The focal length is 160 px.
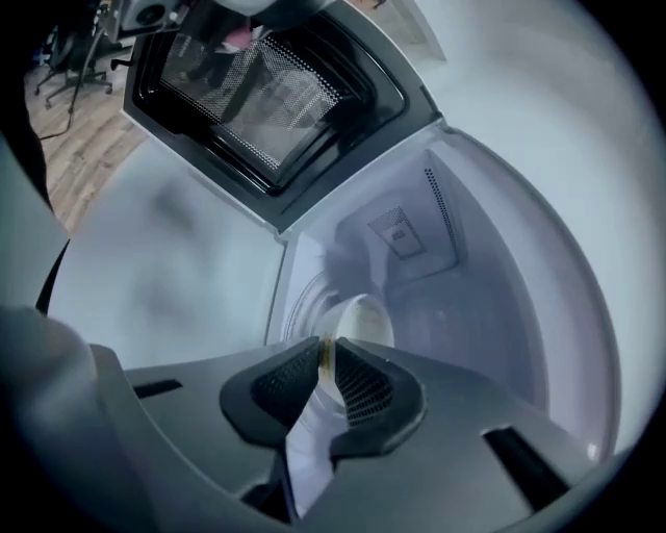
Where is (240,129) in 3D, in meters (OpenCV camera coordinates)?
(-0.105, -0.155, 0.134)

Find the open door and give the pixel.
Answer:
(265, 100)

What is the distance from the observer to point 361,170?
14.4cm

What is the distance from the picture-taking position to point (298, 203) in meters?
0.190

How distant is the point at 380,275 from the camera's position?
12.53 inches

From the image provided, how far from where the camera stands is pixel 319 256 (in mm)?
221

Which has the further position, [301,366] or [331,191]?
[331,191]

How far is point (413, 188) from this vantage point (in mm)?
140

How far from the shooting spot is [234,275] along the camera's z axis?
17.8 centimetres

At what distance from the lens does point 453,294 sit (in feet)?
0.843

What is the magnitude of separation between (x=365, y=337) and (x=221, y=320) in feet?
0.518

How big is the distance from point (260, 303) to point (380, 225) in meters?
0.195

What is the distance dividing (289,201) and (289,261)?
0.256ft

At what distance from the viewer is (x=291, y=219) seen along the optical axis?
0.210 m

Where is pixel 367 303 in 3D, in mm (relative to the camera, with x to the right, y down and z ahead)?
(35, 39, 147)

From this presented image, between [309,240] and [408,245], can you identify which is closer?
[309,240]

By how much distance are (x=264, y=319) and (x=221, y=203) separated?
173mm
